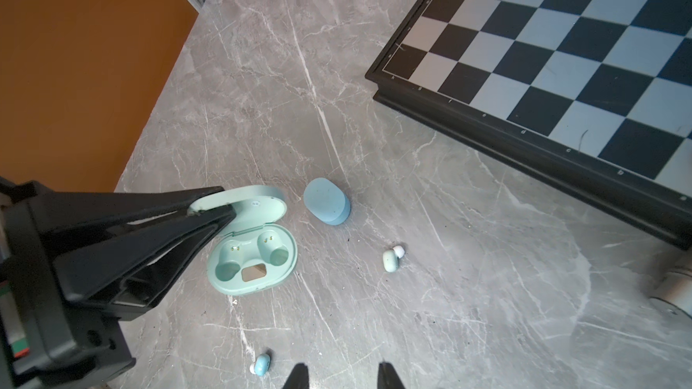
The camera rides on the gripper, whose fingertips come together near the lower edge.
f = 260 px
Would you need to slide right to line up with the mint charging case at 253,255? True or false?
false
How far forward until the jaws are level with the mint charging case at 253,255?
I'd say 0.085 metres.
